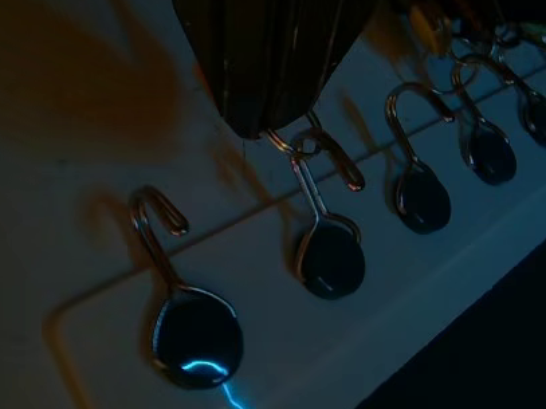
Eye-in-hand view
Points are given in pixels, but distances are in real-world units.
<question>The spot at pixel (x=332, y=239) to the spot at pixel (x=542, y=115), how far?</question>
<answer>125 mm.</answer>
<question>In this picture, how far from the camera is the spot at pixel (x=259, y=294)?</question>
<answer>128 mm.</answer>
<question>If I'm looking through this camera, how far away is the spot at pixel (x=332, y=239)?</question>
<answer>140 mm.</answer>
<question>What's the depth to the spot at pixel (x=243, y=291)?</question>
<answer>126 mm.</answer>
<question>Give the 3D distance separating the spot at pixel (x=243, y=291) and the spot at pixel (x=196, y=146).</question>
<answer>38 mm.</answer>
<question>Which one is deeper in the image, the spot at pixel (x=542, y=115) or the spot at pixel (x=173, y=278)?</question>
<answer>The spot at pixel (x=542, y=115).</answer>
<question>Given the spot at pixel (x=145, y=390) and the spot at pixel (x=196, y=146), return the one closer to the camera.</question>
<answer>The spot at pixel (x=145, y=390).</answer>
